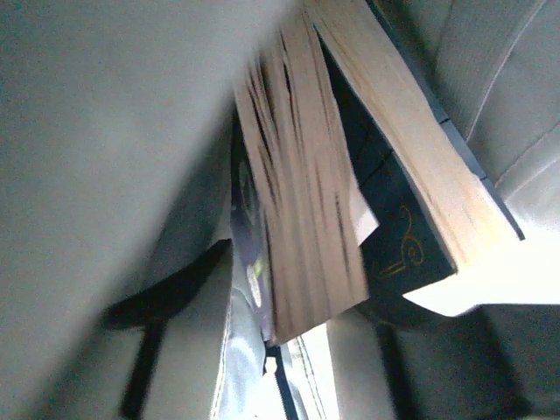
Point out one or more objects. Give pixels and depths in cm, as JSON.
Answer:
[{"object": "books", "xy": [306, 201], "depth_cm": 9.1}]

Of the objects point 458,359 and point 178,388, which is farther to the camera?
point 178,388

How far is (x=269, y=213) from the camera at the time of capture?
92 millimetres

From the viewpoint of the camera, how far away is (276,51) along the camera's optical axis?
0.098 m

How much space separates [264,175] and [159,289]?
1.63 inches

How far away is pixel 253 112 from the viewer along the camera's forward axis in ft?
0.316

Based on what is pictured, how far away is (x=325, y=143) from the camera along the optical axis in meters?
0.093

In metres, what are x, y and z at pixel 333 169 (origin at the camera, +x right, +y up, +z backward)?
(0.014, 0.011, -0.092)

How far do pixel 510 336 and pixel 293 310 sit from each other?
0.196 ft

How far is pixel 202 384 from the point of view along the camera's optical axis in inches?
3.89

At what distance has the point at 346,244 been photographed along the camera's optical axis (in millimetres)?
88

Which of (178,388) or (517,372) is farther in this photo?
(178,388)

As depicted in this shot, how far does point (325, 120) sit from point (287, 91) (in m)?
0.014

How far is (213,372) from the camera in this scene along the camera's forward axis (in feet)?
0.380

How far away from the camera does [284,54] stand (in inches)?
3.83

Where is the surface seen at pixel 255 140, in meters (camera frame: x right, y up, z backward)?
(-0.007, 0.019, -0.095)

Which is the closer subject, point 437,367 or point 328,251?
point 437,367
